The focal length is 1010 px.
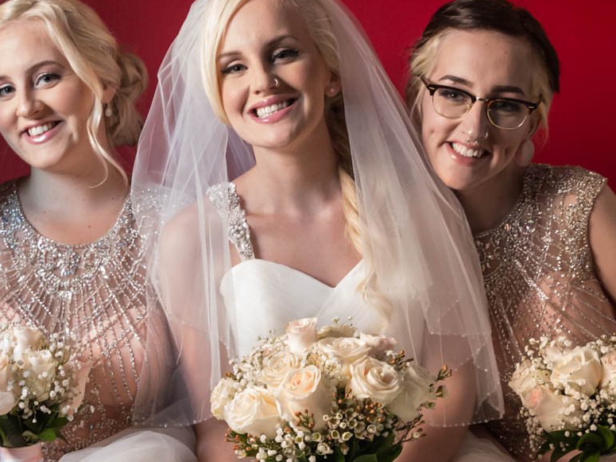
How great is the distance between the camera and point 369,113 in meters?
2.57

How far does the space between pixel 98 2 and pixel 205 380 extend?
1719 mm

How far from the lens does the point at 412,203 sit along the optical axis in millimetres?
2563

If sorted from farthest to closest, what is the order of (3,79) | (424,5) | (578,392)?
(424,5)
(3,79)
(578,392)

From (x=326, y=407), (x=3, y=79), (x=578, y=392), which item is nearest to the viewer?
(x=326, y=407)

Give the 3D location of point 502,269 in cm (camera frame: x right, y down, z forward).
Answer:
(51, 10, 276)

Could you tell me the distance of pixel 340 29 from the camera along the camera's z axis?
2580 millimetres

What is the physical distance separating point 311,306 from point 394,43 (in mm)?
1481

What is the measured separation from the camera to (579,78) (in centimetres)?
377

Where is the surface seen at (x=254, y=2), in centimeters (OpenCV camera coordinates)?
(-13, -55, 251)

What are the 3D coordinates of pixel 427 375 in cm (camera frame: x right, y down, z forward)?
(23, 28, 201)

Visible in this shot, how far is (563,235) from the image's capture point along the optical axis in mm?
2756

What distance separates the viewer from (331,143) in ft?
8.96

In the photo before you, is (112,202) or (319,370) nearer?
(319,370)

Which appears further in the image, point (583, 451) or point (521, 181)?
point (521, 181)

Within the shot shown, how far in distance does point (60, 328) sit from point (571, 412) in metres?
1.28

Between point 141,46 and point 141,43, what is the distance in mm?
11

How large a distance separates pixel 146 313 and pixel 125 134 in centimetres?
57

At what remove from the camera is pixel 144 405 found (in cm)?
263

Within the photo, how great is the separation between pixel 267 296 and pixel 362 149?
432mm

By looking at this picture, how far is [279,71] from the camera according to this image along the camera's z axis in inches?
98.3

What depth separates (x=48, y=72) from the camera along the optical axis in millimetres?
2665
